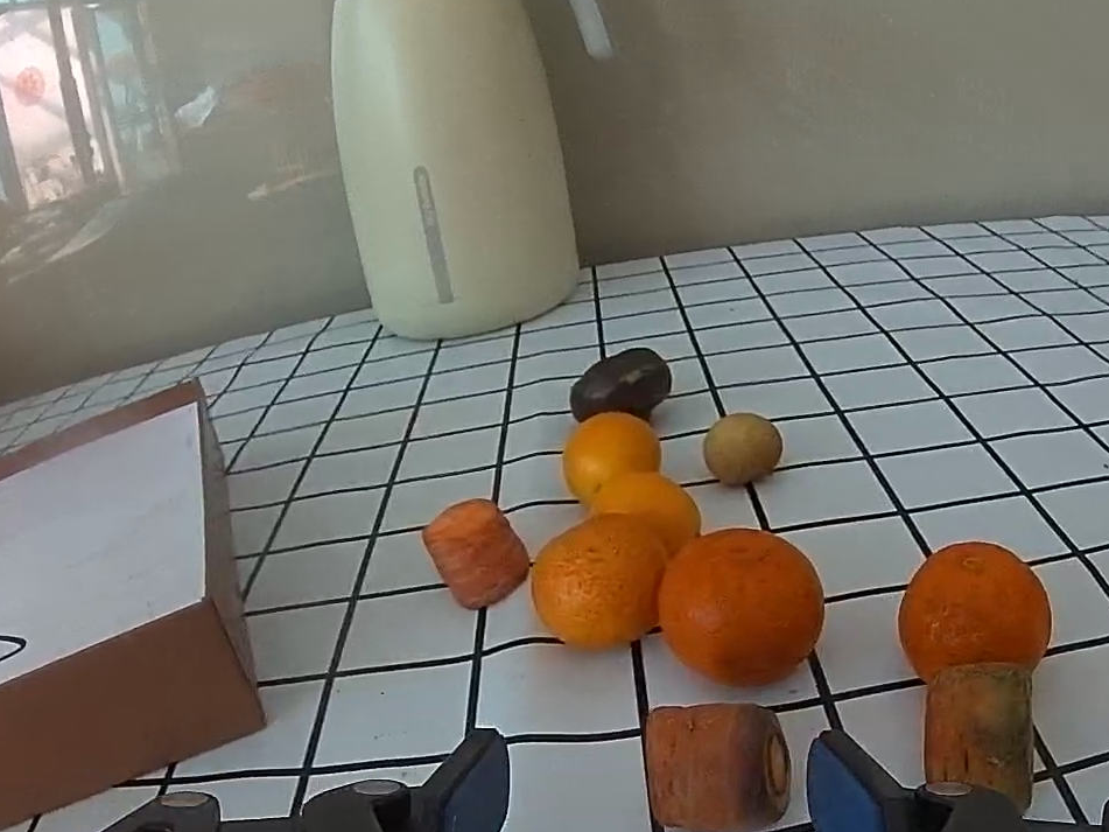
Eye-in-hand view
- i wonder if the small brownish fruit located at (741,448) is wider than 40 mm
(yes/no)
- no
- The cream thermos jug located at (456,128) is how far from the small brownish fruit located at (741,448)? Reply in plain English.
- Somewhere around 262 mm.
- Ranking the dark fruit located at (620,382) and the open brown box by distance from the camera, which comes out farther? Reply in plain English.
- Farther: the dark fruit
- From the camera, how far is the cream thermos jug? Reply in plain English.
- Roughly 420 mm.
